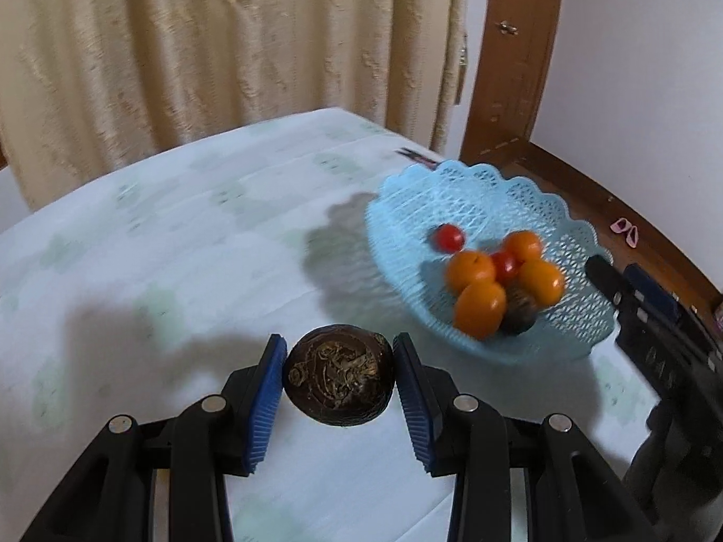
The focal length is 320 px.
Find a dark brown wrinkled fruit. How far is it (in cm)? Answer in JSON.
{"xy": [338, 378], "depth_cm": 10.2}
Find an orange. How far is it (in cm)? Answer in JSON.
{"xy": [481, 305], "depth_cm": 19.1}
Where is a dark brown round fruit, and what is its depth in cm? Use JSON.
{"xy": [522, 310], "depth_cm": 20.4}
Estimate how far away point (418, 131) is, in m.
0.917
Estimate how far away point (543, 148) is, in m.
1.953
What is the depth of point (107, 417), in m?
0.160
